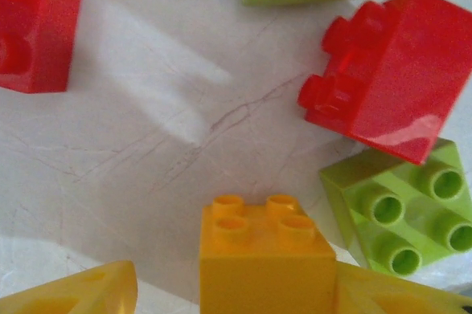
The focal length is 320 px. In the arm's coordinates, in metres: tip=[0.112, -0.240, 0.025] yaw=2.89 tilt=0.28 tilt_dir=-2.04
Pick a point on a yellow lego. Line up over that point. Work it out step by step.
Yellow lego: at (266, 278)
Spot straight below the gripper: (224, 276)
Error right in the image: about 0.008 m
Error up in the image: about 0.012 m
Image right, in the arm's axes = (cos(yaw), sin(yaw)) = (cos(2.89), sin(2.89)) = (-0.969, 0.249)
Image up, in the arm's axes = (-sin(yaw), cos(yaw)) = (-0.249, -0.969)
Move = error right * image right + error up * image up = 0.008 * (-0.969, 0.249) + 0.012 * (-0.249, -0.969) = (-0.011, -0.010) m
Goal = tip + move = (0.112, -0.240) + (-0.011, -0.010) = (0.101, -0.250) m
Distance to move = sqrt((-0.011)^2 + (-0.010)^2) = 0.015 m
Lined up to begin with (within 0.02 m)? 0.015 < 0.02, so yes
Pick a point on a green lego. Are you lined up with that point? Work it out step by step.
Green lego: at (407, 209)
Spot straight below the gripper: (224, 276)
Error right in the image: about 0.049 m
Error up in the image: about 0.023 m
Image right, in the arm's axes = (cos(yaw), sin(yaw)) = (cos(2.89), sin(2.89)) = (-0.969, 0.249)
Image up, in the arm's axes = (-sin(yaw), cos(yaw)) = (-0.249, -0.969)
Move = error right * image right + error up * image up = 0.049 * (-0.969, 0.249) + 0.023 * (-0.249, -0.969) = (-0.053, -0.010) m
Goal = tip + move = (0.112, -0.240) + (-0.053, -0.010) = (0.059, -0.250) m
Distance to move = sqrt((-0.053)^2 + (-0.010)^2) = 0.054 m
Lined up (within 0.02 m)? 0.054 >= 0.02, so no
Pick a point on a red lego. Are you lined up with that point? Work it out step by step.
Red lego: at (395, 72)
Spot straight below the gripper: (224, 276)
Error right in the image: about 0.034 m
Error up in the image: about 0.057 m
Image right, in the arm's axes = (cos(yaw), sin(yaw)) = (cos(2.89), sin(2.89)) = (-0.969, 0.249)
Image up, in the arm's axes = (-sin(yaw), cos(yaw)) = (-0.249, -0.969)
Move = error right * image right + error up * image up = 0.034 * (-0.969, 0.249) + 0.057 * (-0.249, -0.969) = (-0.047, -0.047) m
Goal = tip + move = (0.112, -0.240) + (-0.047, -0.047) = (0.065, -0.287) m
Distance to move = sqrt((-0.047)^2 + (-0.047)^2) = 0.066 m
Lined up (within 0.02 m)? 0.066 >= 0.02, so no
